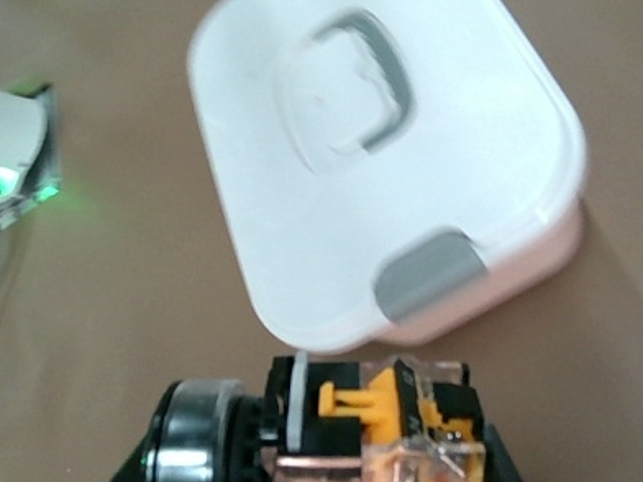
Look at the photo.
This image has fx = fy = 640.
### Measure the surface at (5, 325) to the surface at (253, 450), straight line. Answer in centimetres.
About 80.8 cm

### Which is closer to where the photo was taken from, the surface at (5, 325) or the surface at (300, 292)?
The surface at (300, 292)

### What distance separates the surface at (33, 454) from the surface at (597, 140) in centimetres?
About 66.8 cm

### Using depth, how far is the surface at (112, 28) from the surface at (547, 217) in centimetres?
About 75.9 cm

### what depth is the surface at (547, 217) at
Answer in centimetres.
About 35.3 cm

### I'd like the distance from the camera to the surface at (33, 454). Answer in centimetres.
About 73.1 cm

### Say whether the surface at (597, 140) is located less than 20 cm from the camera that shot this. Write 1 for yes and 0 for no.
0

